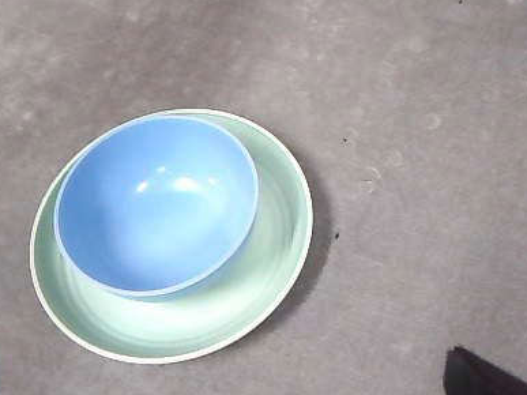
lateral gap from the gripper to the green plate at pixel (200, 319): Left: 0.013 m
the blue bowl at pixel (155, 209) sideways distance from gripper: Left: 0.048 m
the blue bowl at pixel (155, 209) forward distance from tips along the tool axis: 0.329 m
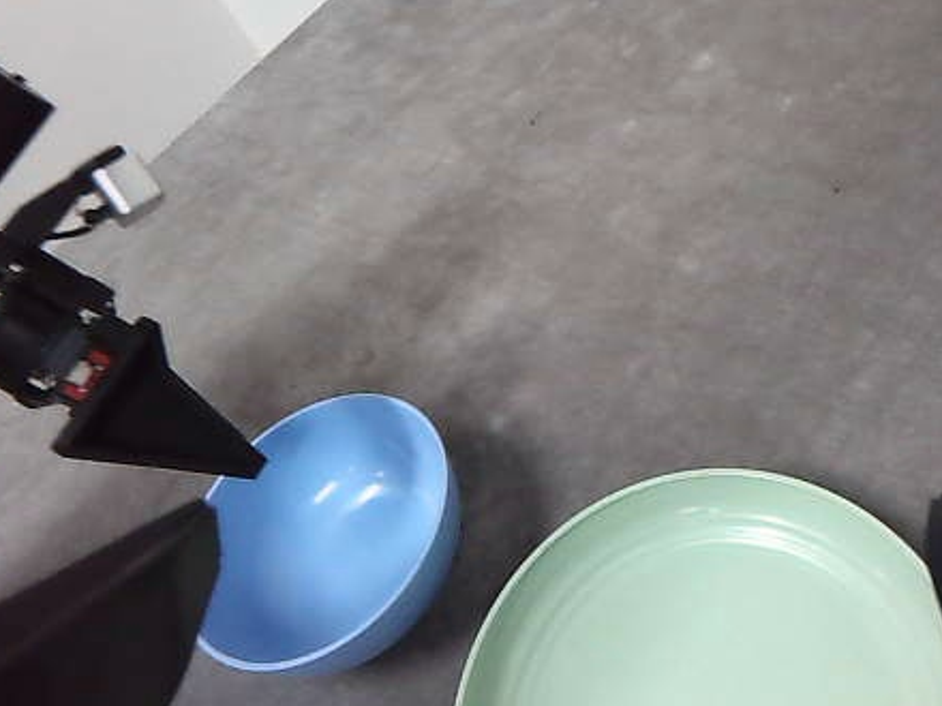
lateral gap from the gripper to the green plate at pixel (722, 642): Right: 0.060 m
the blue bowl at pixel (337, 540) sideways distance from gripper: Left: 0.117 m
the green plate at pixel (722, 642) forward distance from tips along the tool axis: 0.207 m
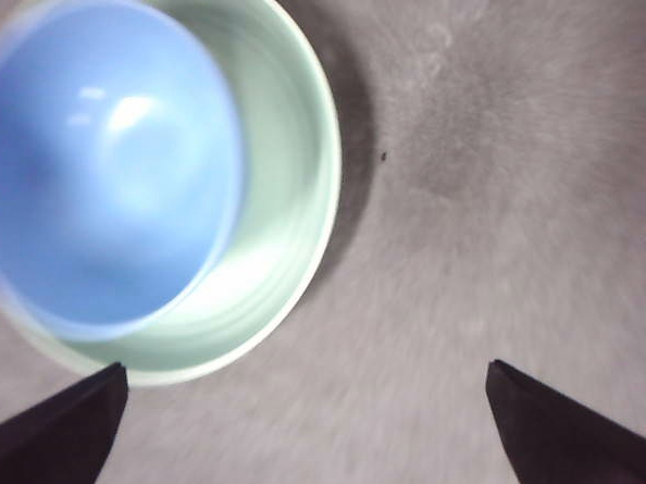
lateral gap from the gripper to the green plate at pixel (270, 64): Left: 0.018 m
the blue bowl at pixel (103, 162) sideways distance from gripper: Left: 0.108 m
the green plate at pixel (270, 64) forward distance from tips along the tool axis: 0.153 m
